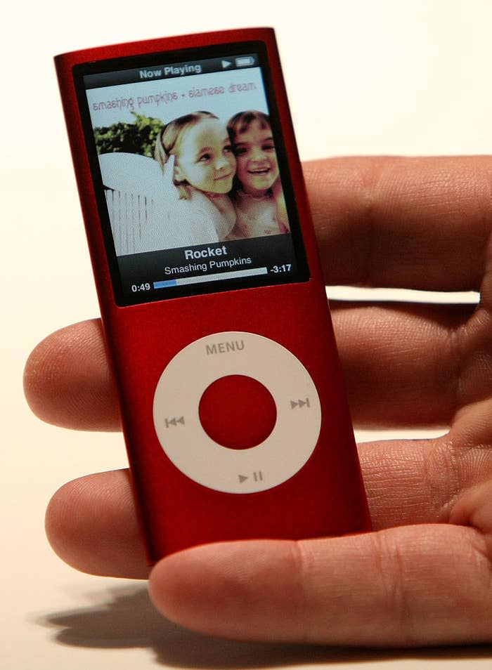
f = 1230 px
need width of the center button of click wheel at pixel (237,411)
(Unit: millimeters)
13mm

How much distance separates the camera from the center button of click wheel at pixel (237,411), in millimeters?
208mm

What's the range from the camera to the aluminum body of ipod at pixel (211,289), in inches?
8.5in

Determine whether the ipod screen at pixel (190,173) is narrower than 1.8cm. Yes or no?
no

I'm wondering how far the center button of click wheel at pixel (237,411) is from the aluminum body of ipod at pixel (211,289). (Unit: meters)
0.023m

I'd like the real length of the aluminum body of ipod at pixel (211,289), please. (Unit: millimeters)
89mm

